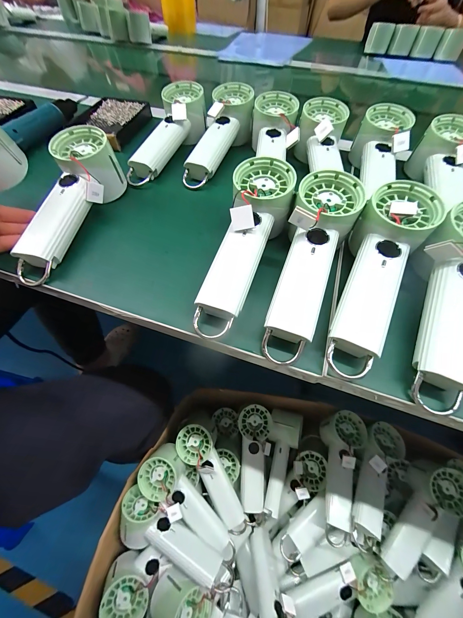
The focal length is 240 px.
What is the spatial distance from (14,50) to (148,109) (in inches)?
38.42

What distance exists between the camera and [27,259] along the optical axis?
24.3cm

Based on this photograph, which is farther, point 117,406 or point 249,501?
point 249,501

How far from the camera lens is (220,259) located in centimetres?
22.9

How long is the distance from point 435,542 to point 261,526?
0.275 m

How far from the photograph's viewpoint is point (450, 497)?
377 mm

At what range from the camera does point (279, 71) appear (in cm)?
69.5

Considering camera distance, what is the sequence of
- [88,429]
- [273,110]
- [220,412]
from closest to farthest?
[88,429] < [273,110] < [220,412]

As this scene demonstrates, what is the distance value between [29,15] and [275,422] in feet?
5.593

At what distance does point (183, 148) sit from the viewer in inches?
15.61

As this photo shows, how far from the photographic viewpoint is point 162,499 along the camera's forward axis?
378 mm

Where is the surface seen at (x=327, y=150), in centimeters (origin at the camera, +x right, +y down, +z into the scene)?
(13.1, -21.7, 32.8)

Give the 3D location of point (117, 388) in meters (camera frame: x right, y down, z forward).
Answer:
(-0.168, 0.118, 0.354)

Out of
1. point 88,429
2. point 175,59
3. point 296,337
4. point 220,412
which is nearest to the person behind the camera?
point 296,337

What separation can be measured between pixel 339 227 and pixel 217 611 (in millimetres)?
559

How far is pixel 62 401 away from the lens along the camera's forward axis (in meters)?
0.334

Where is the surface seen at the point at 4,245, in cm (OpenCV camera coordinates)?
(-24.2, -6.8, 25.6)

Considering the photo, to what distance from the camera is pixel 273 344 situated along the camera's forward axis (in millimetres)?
211

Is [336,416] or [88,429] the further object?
[336,416]

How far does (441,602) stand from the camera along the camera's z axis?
14.61 inches

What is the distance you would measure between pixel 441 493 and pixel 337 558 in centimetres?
20.3

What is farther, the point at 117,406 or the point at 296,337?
the point at 117,406

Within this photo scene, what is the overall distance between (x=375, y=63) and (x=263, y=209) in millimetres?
895
